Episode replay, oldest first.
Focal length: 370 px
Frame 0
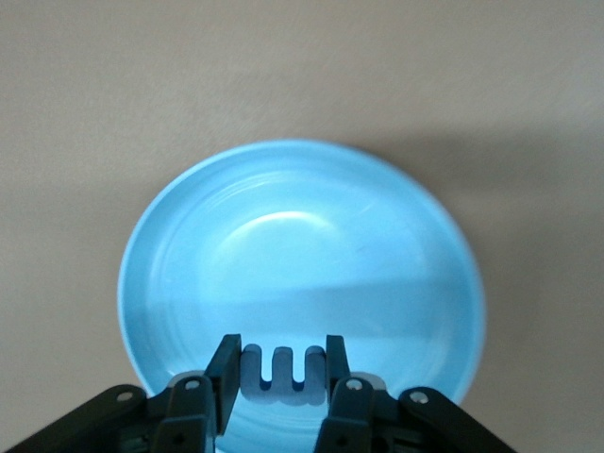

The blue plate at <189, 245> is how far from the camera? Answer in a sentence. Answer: The blue plate at <189, 245> sits about 21.3 cm away.
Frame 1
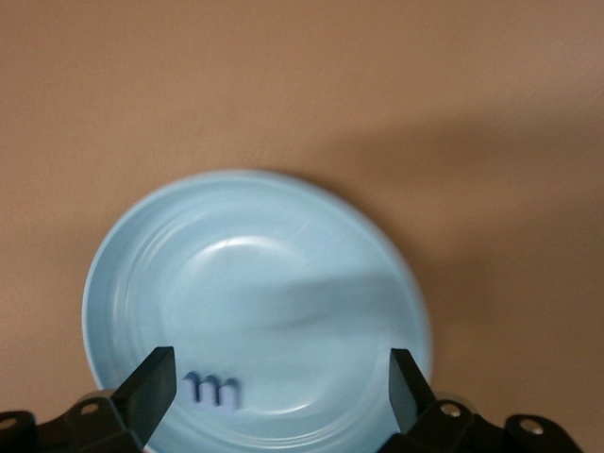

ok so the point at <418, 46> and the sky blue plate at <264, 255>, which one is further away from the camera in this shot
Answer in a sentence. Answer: The more distant is the sky blue plate at <264, 255>.
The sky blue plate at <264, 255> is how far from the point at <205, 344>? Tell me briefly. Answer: 7.1 cm or so.
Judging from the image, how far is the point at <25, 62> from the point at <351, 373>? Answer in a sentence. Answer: The distance is about 26.5 cm.
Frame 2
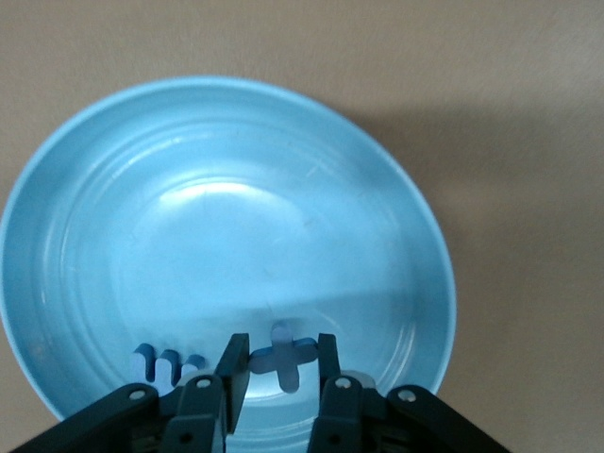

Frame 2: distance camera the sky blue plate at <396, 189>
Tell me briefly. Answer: Roughly 14.1 cm from the viewpoint.
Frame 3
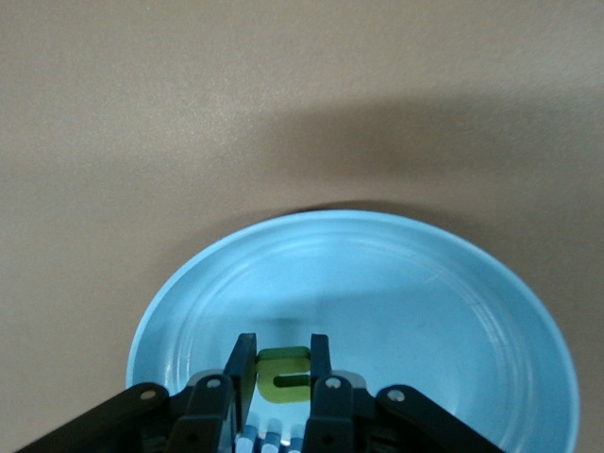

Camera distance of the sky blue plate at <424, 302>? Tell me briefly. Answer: Roughly 16.6 cm from the viewpoint.
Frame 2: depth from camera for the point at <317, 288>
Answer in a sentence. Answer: I'd estimate 17.2 cm.
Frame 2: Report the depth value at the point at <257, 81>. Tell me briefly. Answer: Somewhere near 15.5 cm.
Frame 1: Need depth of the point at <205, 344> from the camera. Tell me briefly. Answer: Close to 22.9 cm.
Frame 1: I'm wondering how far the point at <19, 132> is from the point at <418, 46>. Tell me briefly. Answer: Around 23.8 cm, point to point.
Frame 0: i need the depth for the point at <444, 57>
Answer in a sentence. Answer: It's about 18.3 cm away.
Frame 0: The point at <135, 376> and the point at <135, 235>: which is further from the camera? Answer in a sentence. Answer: That would be the point at <135, 376>.
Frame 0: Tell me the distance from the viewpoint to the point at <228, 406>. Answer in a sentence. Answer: I'd say 13.4 cm.
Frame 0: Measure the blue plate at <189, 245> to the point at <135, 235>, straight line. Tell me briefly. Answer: Approximately 3.0 cm.
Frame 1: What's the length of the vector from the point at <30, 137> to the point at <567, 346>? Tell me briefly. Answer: Roughly 33.8 cm.
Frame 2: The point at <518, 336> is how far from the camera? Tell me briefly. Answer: Depth: 17.7 cm.
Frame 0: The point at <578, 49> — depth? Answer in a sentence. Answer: It's 17.5 cm away.
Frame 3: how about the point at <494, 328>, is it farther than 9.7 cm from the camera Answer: Yes.
